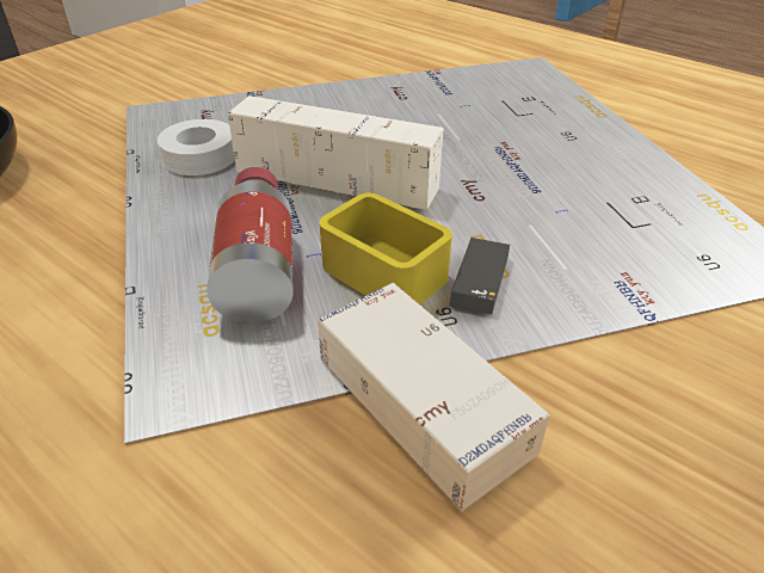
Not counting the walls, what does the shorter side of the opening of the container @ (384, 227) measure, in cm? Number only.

4.1

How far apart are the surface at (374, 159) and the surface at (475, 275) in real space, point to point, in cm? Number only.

12.4

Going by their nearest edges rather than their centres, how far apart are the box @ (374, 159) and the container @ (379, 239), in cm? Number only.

4.3

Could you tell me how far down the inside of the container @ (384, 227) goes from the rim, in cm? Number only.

3.0

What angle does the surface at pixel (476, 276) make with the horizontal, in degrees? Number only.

0

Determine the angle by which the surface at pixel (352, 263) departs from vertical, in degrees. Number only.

0

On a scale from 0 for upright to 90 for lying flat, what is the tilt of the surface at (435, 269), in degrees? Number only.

0

